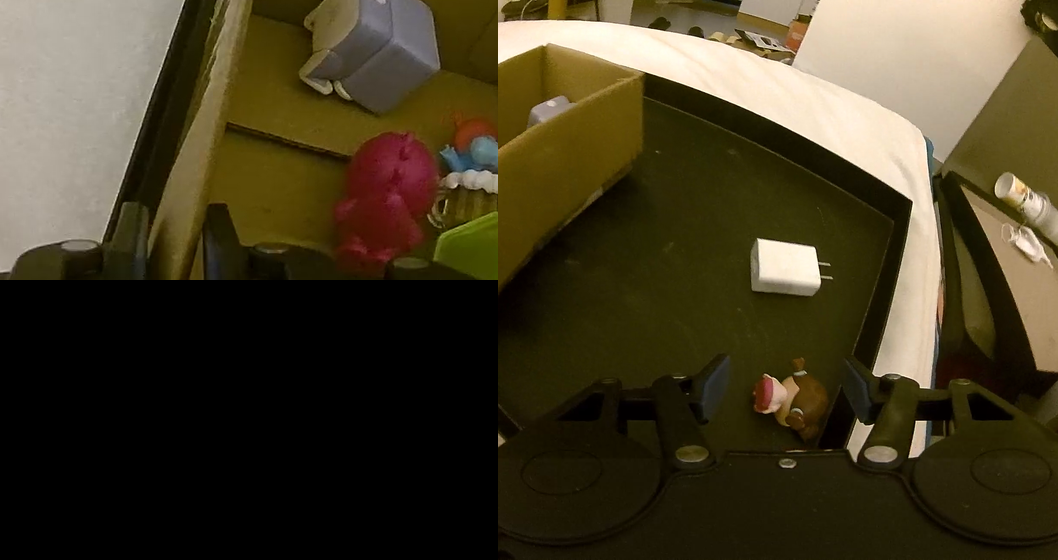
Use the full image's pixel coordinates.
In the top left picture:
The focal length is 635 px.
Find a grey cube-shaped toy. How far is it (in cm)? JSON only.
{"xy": [377, 52], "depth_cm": 24.6}
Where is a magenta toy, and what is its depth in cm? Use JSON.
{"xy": [386, 192], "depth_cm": 21.6}
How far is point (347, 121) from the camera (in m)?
0.265
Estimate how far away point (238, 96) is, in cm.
26.6
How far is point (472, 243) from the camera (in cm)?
18.7
